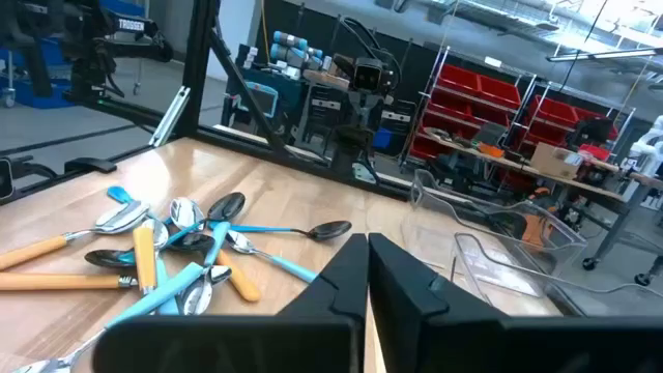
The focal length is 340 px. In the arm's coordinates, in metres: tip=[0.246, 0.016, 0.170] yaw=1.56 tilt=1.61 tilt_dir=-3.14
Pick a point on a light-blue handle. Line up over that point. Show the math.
Light-blue handle: at (190, 274)
Spot straight below the gripper: below the picture
Offset right in the picture ≈ -0.104 m
Offset up in the picture ≈ 0.169 m
Picture right, in the arm's axes = (cos(yaw), sin(yaw)) = (cos(1.56), sin(1.56)) = (0.011, 1.000)
Picture up, in the arm's axes = (-sin(yaw), cos(yaw)) = (-1.000, 0.011)
Move = offset right · picture right + offset up · picture up = -0.104 · (0.011, 1.000) + 0.169 · (-1.000, 0.011) = (-0.170, -0.102) m
Target = tip + move = (0.246, 0.016) + (-0.170, -0.102) = (0.076, -0.086) m
Length of the move = √((-0.170)² + (-0.102)²) = 0.198 m
Lined up before the move (within 0.02 m)? 0.198 ≥ 0.02, so no
